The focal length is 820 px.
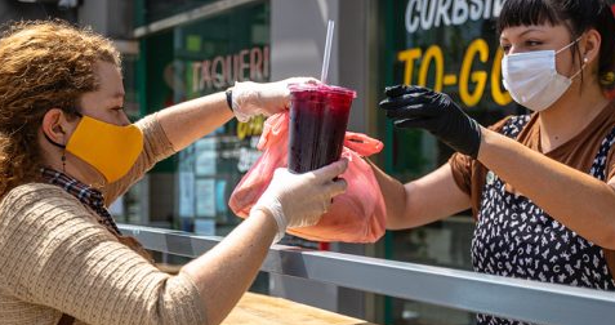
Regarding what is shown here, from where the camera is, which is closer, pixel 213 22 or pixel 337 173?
pixel 337 173

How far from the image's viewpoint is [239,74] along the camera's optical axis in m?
6.21

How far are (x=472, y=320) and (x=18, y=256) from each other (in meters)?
3.85

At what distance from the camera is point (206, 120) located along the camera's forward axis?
2240mm

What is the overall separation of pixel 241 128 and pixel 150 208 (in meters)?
1.97

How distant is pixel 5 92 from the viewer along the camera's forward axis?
166 centimetres

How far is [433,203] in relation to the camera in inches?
87.2

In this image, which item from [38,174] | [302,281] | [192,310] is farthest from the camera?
[302,281]

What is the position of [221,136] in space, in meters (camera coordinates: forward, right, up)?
(6.44, -0.68, 0.21)

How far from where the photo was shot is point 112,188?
2178mm

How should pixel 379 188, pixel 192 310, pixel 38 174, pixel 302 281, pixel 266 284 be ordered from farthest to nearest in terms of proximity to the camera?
1. pixel 266 284
2. pixel 302 281
3. pixel 379 188
4. pixel 38 174
5. pixel 192 310

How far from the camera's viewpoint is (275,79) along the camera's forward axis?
16.8ft

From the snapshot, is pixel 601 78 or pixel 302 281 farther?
pixel 302 281

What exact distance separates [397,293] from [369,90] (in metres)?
3.38

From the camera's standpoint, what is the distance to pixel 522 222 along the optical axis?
1.84 meters

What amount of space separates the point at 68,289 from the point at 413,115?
0.71 metres

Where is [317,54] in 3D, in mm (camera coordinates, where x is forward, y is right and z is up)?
(4734, 60, 622)

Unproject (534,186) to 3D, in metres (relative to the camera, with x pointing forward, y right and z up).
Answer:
(1.61, 0.45, -0.05)

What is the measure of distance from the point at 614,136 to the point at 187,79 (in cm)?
559

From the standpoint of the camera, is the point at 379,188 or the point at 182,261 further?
the point at 182,261

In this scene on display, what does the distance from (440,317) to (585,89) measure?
3.69 metres

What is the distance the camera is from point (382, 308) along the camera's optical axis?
193 inches

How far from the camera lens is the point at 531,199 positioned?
1639mm
